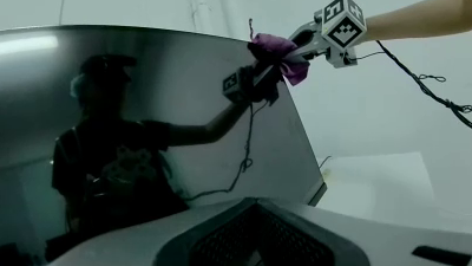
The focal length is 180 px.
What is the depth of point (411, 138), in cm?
61.5
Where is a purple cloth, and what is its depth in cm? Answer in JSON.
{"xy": [279, 47], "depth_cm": 40.5}
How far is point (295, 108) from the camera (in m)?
0.406
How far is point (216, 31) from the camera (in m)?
0.801
